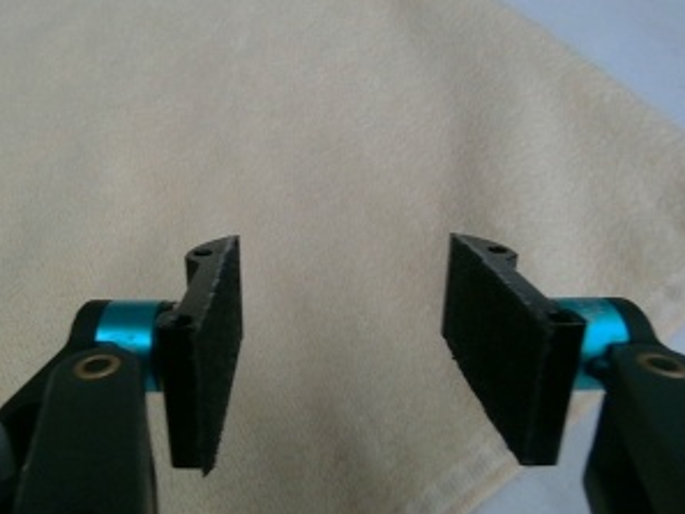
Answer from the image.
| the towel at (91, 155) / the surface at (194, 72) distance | 5.6 cm. |
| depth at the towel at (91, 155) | 18.5 cm. |
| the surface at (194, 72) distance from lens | 20.7 cm. |
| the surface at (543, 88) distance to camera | 20.3 cm. |
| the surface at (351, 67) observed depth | 20.8 cm. |
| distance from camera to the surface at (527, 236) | 17.1 cm. |
